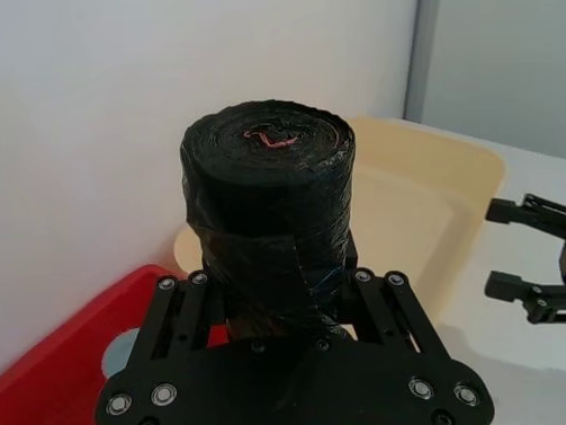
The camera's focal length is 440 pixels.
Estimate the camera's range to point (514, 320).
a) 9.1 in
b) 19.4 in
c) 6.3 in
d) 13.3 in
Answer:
b) 19.4 in
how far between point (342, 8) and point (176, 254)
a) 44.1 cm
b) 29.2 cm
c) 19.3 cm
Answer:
a) 44.1 cm
